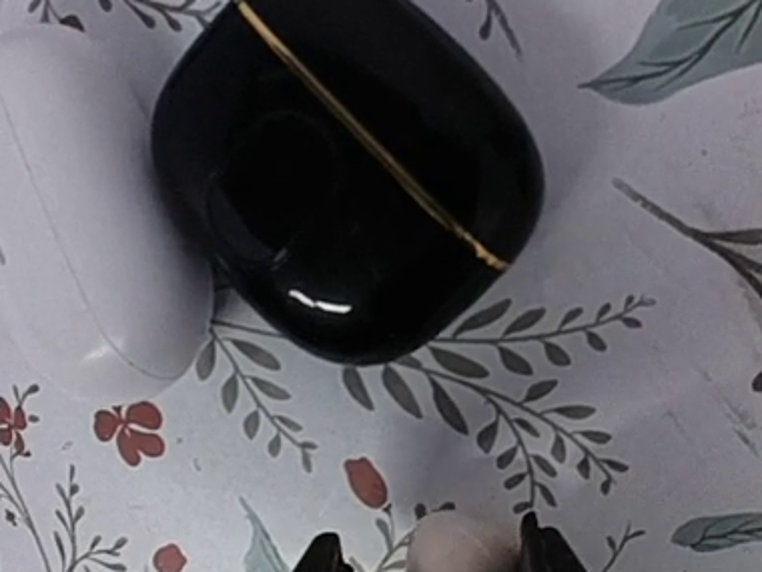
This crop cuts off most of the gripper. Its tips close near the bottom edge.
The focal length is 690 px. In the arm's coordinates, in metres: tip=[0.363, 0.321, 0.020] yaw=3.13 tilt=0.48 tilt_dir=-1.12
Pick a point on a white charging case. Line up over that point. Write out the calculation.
White charging case: at (105, 294)
Where the gripper would land: (448, 529)
Gap right in the picture ≈ -0.044 m
Gap up in the picture ≈ 0.041 m
Picture right, in the arm's axes = (cos(yaw), sin(yaw)) = (cos(3.13), sin(3.13)) = (-1.000, 0.012)
Picture up, in the arm's axes = (-sin(yaw), cos(yaw)) = (-0.012, -1.000)
Move = gap right × picture right + gap up × picture up = -0.044 × (-1.000, 0.012) + 0.041 × (-0.012, -1.000) = (0.044, -0.042) m
Target = tip + move = (0.363, 0.321) + (0.044, -0.042) = (0.407, 0.279) m
Distance to move = √(0.044² + (-0.042)²) = 0.061 m
Already lined up (within 0.02 m)? 0.061 ≥ 0.02, so no
